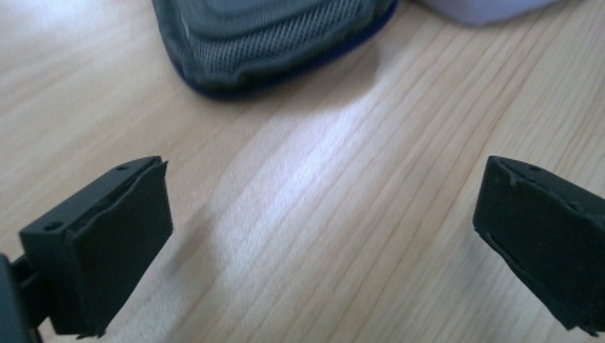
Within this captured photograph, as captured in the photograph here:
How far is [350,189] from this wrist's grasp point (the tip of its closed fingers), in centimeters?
0.9

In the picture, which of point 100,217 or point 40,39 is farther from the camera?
point 40,39

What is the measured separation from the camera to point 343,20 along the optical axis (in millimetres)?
116

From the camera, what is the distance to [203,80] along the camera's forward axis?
0.121 m

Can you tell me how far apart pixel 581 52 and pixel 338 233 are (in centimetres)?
14.4

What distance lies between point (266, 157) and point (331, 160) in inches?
0.99

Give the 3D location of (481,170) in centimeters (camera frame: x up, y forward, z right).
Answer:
(0.0, 11.8, 6.8)

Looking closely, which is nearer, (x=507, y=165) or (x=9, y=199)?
(x=507, y=165)

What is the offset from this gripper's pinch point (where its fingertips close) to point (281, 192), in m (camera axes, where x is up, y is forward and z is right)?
(-0.006, 0.002, -0.017)

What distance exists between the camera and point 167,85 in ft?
0.435

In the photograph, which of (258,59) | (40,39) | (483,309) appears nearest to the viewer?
(483,309)

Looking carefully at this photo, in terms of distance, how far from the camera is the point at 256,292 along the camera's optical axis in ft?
0.327

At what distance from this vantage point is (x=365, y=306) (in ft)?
0.322

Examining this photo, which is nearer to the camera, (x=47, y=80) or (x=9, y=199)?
(x=9, y=199)

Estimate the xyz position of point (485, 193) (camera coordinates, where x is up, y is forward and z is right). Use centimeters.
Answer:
(-0.6, 8.5, 5.0)

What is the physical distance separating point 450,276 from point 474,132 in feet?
0.195

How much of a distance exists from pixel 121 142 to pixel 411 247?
0.379 feet

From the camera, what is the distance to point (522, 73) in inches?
5.42

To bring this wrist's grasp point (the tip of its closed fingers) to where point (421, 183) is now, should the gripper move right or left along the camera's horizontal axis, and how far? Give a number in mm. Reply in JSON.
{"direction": "right", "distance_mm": 35}

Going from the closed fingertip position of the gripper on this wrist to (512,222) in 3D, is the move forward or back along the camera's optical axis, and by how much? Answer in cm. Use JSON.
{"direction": "back", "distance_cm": 3.5}

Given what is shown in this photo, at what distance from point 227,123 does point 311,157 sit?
37 millimetres

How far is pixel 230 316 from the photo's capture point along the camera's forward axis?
9.7 cm

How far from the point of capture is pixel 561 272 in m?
0.066

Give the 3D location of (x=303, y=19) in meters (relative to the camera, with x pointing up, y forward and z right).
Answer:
(0.059, 0.119, 0.000)

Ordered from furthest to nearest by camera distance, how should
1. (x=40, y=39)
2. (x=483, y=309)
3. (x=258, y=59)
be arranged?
1. (x=40, y=39)
2. (x=258, y=59)
3. (x=483, y=309)

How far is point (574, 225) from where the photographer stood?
62mm

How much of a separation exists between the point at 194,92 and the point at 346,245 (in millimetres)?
88
